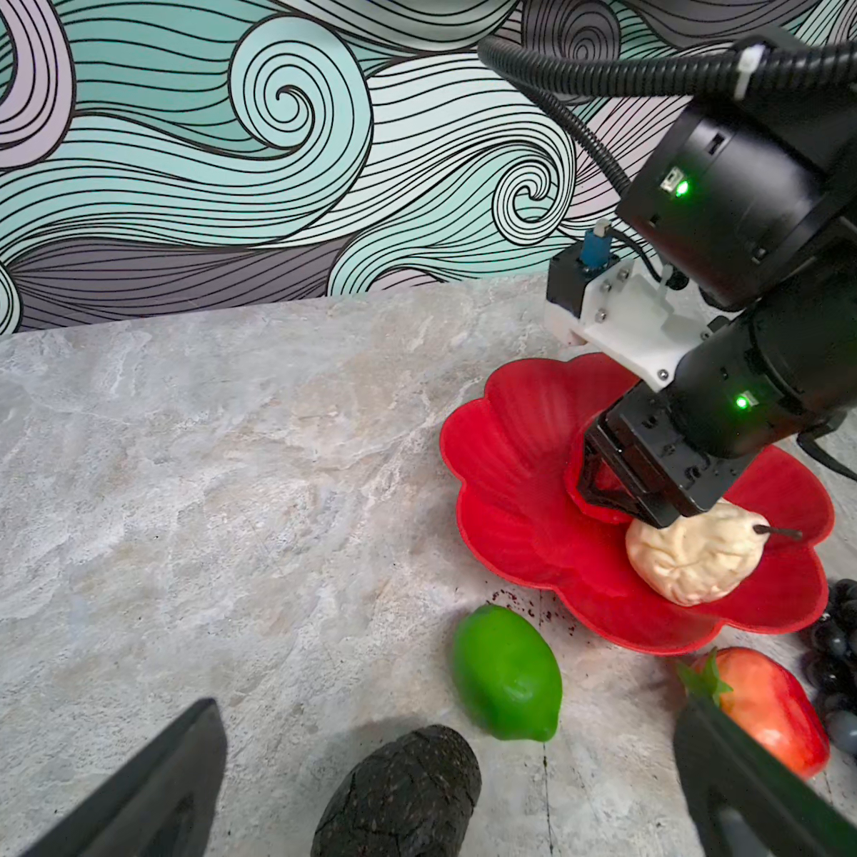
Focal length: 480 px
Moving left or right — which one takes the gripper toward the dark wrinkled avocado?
left
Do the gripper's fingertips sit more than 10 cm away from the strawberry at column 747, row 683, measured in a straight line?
yes
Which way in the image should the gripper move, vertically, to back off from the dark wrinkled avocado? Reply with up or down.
up
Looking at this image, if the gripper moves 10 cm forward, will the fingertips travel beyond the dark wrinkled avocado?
yes
